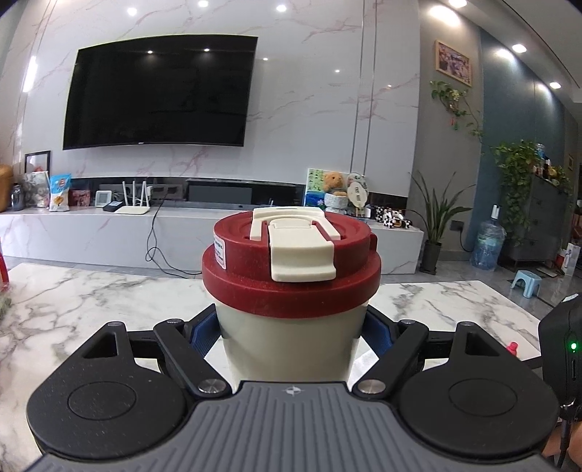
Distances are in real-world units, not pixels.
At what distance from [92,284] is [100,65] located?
1.505 metres

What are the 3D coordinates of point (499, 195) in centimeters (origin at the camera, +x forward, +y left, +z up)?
(186.0, -181.7, 41.6)

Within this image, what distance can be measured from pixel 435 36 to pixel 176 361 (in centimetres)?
243.5

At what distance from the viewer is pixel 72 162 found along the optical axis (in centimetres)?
123.1

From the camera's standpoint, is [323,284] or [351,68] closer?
[323,284]

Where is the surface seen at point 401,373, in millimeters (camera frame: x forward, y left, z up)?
(64, -30, -36)

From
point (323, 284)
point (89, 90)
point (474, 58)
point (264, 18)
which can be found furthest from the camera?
point (474, 58)

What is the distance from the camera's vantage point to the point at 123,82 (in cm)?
110.0

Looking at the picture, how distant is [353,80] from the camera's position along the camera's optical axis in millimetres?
1434

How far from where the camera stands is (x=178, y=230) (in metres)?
1.262

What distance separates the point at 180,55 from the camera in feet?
3.694

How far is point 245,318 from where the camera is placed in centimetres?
9.0

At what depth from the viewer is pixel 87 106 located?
3.549 ft

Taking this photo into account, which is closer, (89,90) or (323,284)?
(323,284)

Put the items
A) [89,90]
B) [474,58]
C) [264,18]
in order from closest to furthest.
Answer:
[89,90] < [264,18] < [474,58]

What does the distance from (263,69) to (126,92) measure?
0.797 m

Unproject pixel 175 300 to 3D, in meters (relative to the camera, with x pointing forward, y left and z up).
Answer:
(0.371, 0.173, -0.085)

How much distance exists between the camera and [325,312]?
0.085 meters

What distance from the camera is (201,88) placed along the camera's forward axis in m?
1.215

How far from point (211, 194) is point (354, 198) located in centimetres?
82.1

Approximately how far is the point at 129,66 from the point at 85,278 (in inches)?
54.24

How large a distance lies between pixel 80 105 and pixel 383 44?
6.389ft
